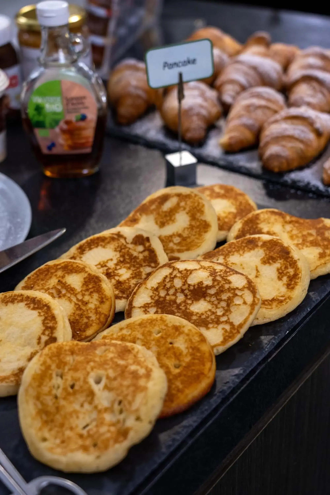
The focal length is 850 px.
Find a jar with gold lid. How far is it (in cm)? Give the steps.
Pixel: (34, 34)
Opposite edges: (19, 42), (85, 23)
Size in the image = sqrt((85 - 19)**2 + (42 - 23)**2) = 69 px
True size ~ 7.4 cm
Depth = focal length * true size / size in the image = 850 * 7.4 / 69 = 91.2 cm
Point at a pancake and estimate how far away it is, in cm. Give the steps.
Pixel: (89, 403)
Opposite edges: (24, 437), (159, 367)
Size in the image = sqrt((159 - 24)**2 + (437 - 367)**2) = 152 px
True size ~ 10.3 cm
Depth = focal length * true size / size in the image = 850 * 10.3 / 152 = 57.6 cm
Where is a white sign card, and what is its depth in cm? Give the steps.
Pixel: (179, 62)
Opposite edges: (146, 71), (212, 54)
Size in the image = sqrt((212 - 146)**2 + (71 - 54)**2) = 68 px
True size ~ 6.5 cm
Depth = focal length * true size / size in the image = 850 * 6.5 / 68 = 81.2 cm
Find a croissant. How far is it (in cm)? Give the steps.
Pixel: (247, 76)
Opposite edges: (215, 88), (279, 64)
Size in the image = sqrt((279 - 215)**2 + (88 - 64)**2) = 68 px
True size ~ 7.9 cm
Depth = focal length * true size / size in the image = 850 * 7.9 / 68 = 98.8 cm
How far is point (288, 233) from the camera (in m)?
0.728
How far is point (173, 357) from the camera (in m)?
0.607
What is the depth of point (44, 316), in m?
0.631
